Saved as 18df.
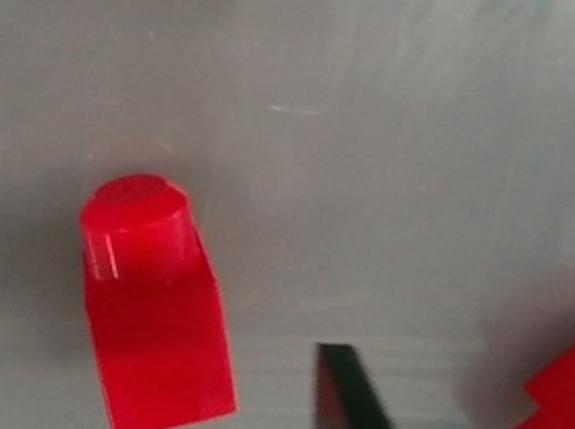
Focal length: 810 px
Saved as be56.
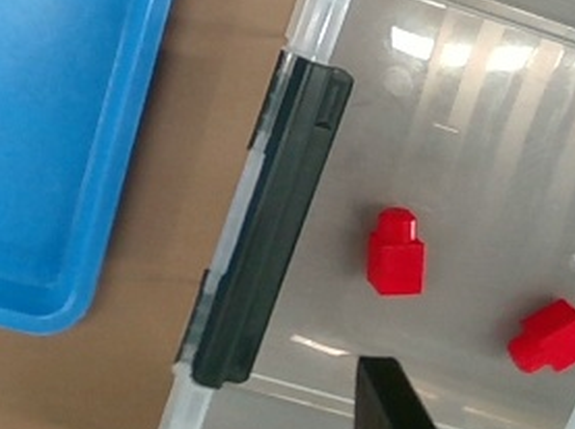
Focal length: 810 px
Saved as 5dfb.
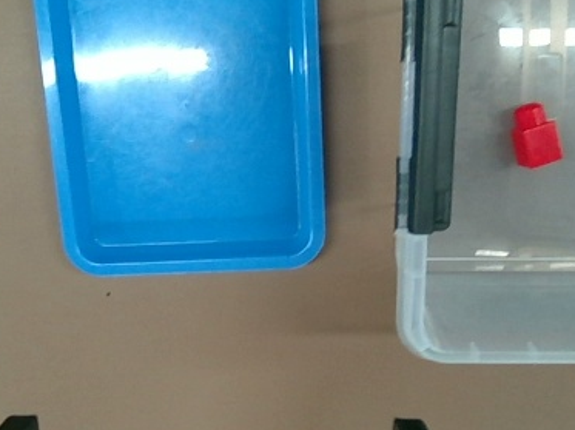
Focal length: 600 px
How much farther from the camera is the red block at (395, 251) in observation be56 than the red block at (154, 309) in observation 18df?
370 mm
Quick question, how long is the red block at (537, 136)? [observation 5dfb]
61 mm
